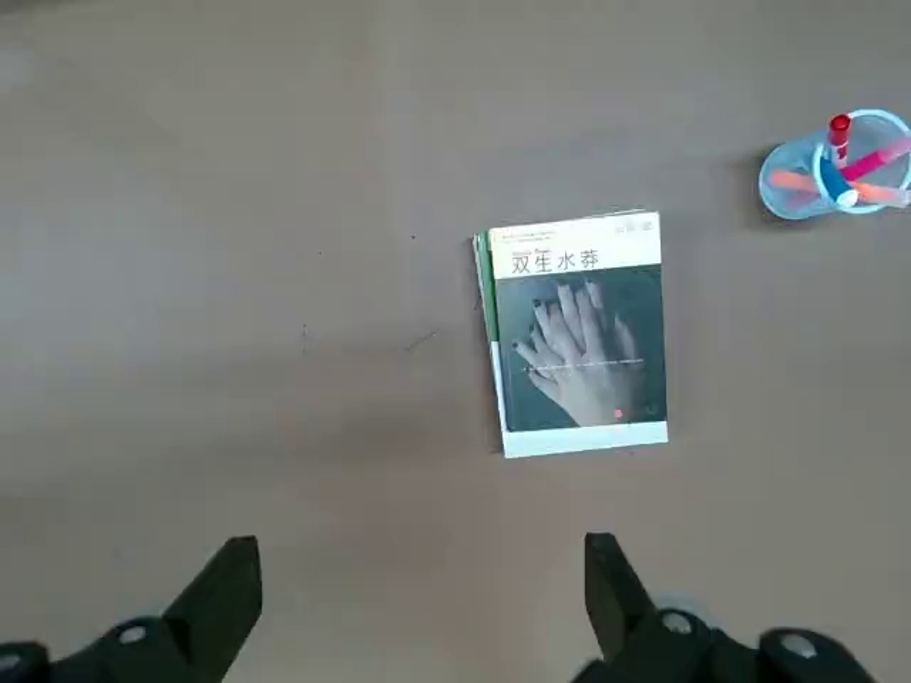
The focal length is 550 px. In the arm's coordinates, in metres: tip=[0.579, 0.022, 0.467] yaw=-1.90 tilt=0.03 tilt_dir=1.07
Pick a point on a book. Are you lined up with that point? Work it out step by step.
Book: pixel (580, 329)
Spot straight below the gripper: (463, 346)
Offset right in the image ≈ 0.119 m
Offset up in the image ≈ 0.023 m
Image right, in the arm's axes = (cos(yaw), sin(yaw)) = (cos(-1.90), sin(-1.90)) = (-0.323, -0.946)
Image up, in the arm's axes = (-sin(yaw), cos(yaw)) = (0.946, -0.323)
Move = offset right · image right + offset up · image up = 0.119 · (-0.323, -0.946) + 0.023 · (0.946, -0.323) = (-0.017, -0.120) m
New position = tip + move = (0.579, 0.022) + (-0.017, -0.120) = (0.562, -0.098) m
Length of the move = √((-0.017)² + (-0.120)²) = 0.121 m
Lined up (within 0.02 m)? 0.121 ≥ 0.02, so no
